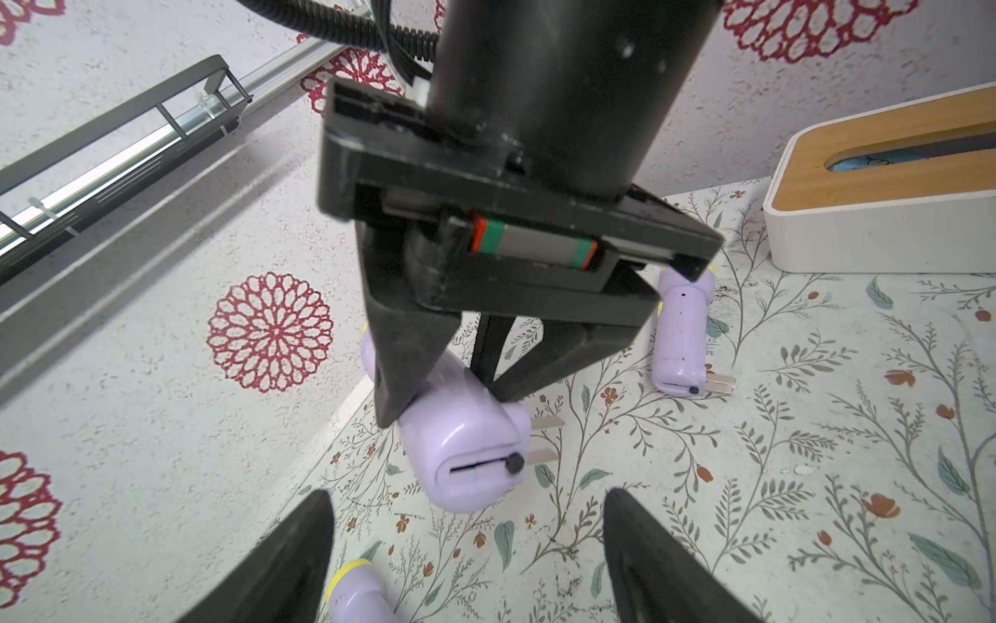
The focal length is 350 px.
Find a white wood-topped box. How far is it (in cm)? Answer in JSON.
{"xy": [884, 204], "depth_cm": 23.7}
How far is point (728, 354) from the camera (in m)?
0.29
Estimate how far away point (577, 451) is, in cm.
30.7
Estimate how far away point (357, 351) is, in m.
0.60
